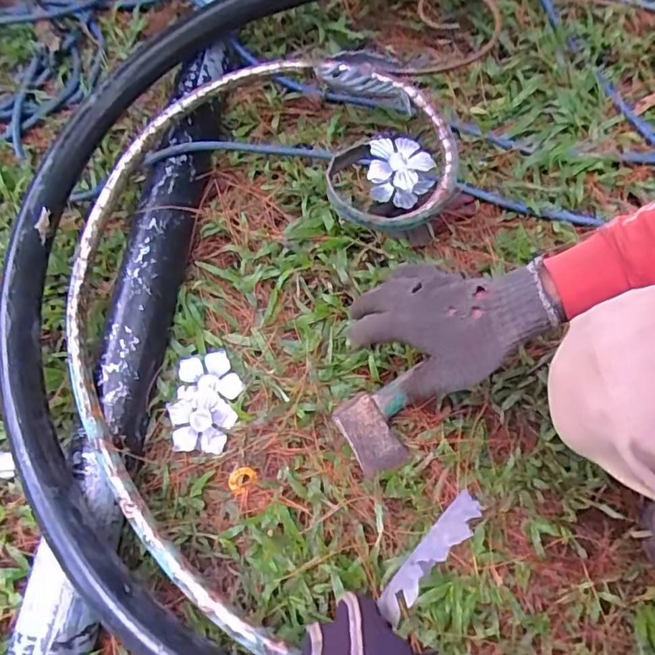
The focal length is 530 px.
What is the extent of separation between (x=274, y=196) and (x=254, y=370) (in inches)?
9.65

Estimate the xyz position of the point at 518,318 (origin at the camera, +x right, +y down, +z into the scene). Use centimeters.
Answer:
(15.7, -0.7, 43.4)

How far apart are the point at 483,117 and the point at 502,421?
1.525 ft

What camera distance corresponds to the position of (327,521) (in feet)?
1.897

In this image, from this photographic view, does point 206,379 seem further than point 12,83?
No

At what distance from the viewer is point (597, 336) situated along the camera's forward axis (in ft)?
1.091

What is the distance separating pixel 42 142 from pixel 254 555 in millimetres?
681

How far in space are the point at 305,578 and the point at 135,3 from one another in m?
0.973

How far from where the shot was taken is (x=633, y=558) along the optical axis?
1.869ft

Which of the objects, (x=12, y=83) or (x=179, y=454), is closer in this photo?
(x=179, y=454)

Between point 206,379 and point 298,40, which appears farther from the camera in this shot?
point 298,40

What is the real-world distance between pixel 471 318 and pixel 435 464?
22.4 centimetres

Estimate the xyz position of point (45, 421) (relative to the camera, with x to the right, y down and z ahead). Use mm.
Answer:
(-285, 95, 535)

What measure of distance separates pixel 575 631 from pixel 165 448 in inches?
18.93

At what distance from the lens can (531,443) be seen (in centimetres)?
61.4

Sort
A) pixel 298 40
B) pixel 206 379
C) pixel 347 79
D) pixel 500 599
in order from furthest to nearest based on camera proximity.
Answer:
pixel 298 40 → pixel 347 79 → pixel 206 379 → pixel 500 599

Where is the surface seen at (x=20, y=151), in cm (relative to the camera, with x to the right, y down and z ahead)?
(-45.8, -26.2, 78.8)

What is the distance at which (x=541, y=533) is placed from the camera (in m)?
0.583

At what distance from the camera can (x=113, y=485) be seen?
0.522 m

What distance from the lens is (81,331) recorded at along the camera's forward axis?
1.939 feet

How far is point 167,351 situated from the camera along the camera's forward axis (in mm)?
642

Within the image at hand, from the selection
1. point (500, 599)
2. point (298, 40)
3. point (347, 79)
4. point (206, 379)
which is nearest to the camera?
point (500, 599)

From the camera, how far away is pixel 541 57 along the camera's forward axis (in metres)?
0.824
